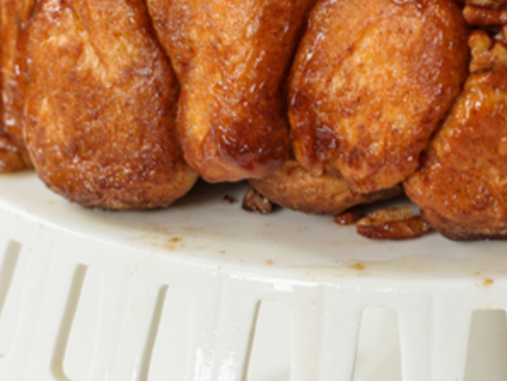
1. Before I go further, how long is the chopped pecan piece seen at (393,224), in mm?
17
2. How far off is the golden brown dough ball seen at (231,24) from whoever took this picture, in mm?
341
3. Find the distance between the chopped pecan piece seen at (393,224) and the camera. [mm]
350
